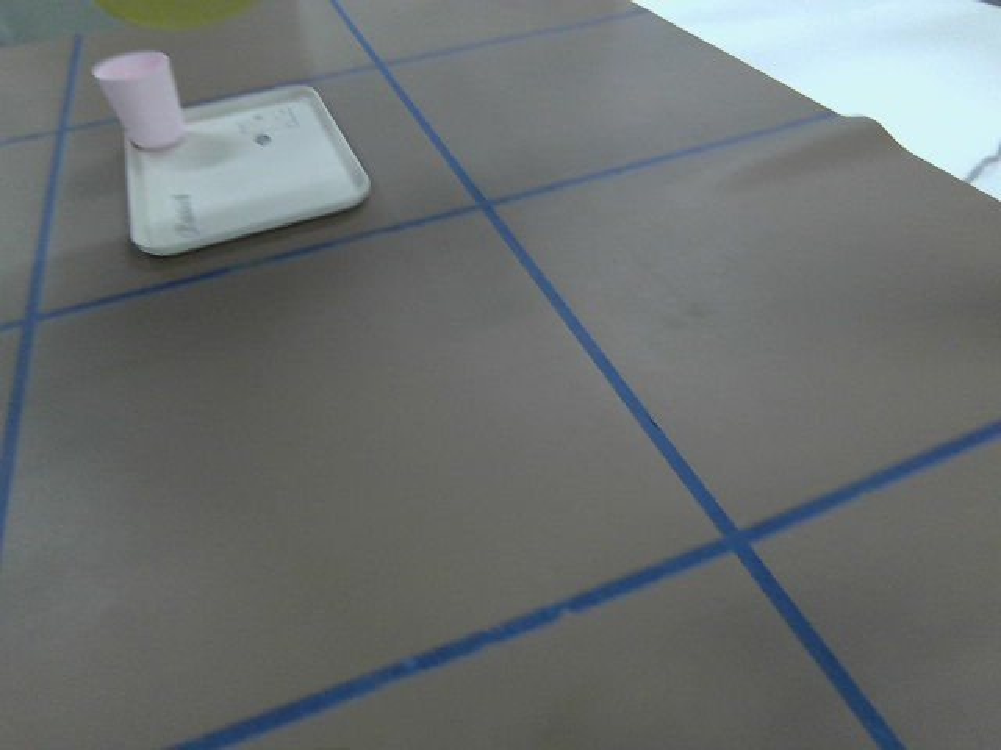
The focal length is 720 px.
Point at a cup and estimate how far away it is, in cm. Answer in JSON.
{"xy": [136, 85], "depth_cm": 75.8}
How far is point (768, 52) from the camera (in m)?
1.176
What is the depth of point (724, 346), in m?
0.512
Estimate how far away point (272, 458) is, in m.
0.464
